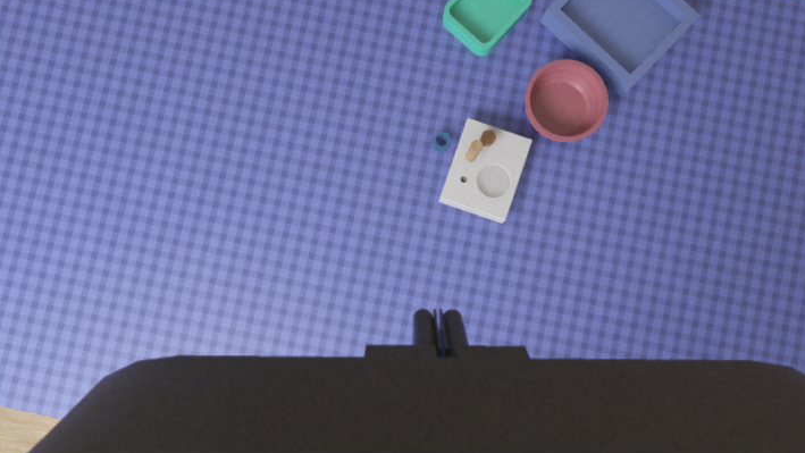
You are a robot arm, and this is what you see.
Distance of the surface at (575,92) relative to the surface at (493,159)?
4 inches.

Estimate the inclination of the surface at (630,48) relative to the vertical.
90°.

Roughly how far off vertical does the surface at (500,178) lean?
90°.

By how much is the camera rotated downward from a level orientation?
81°.

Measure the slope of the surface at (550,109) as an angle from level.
0°.

